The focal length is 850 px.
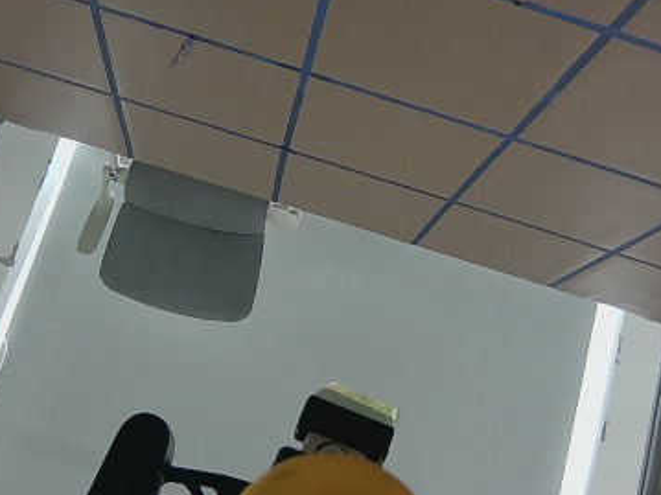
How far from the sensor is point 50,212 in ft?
7.827

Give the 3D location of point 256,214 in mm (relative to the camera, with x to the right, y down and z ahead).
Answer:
(-186, -83, 2142)

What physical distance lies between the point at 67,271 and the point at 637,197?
1749 mm

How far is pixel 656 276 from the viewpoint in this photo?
1250 millimetres

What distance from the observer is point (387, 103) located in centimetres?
95.5

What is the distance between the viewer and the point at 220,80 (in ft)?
3.318

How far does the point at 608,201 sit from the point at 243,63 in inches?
18.53

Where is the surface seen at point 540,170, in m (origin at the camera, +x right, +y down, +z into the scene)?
(0.249, -0.092, 1.015)

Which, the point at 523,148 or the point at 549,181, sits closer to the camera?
the point at 523,148

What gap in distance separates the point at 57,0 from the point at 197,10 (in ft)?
0.576

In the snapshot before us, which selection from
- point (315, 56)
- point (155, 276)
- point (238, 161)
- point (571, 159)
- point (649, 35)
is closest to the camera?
point (649, 35)

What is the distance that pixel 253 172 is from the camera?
127.9 centimetres

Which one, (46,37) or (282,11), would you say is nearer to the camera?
(282,11)

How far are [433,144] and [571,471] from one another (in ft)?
5.307

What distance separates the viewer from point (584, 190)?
40.68 inches

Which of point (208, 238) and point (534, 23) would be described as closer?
point (534, 23)

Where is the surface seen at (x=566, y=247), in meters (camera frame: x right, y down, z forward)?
(0.340, 0.000, 1.232)

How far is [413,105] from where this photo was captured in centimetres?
94.5

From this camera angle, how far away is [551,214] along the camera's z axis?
1132 millimetres

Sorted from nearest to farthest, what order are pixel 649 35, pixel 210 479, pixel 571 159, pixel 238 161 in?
pixel 210 479
pixel 649 35
pixel 571 159
pixel 238 161

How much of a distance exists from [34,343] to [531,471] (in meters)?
1.414

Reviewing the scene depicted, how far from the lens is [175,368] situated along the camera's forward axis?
2337mm

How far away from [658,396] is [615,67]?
2.503ft
